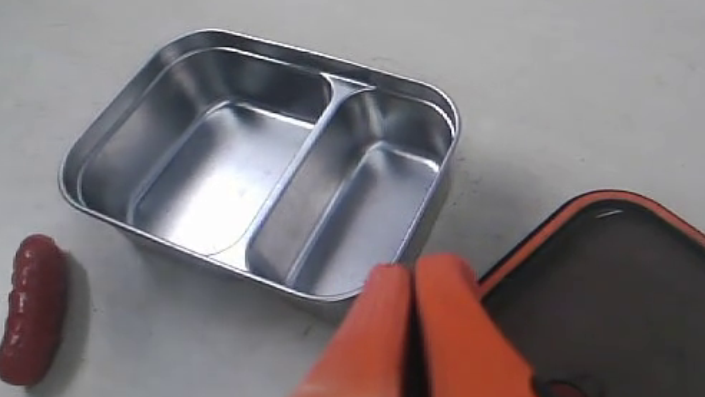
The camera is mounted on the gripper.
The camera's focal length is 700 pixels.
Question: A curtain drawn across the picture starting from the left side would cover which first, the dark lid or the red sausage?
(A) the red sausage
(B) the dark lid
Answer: (A) the red sausage

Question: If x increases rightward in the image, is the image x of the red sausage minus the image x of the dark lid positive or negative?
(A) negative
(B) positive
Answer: (A) negative

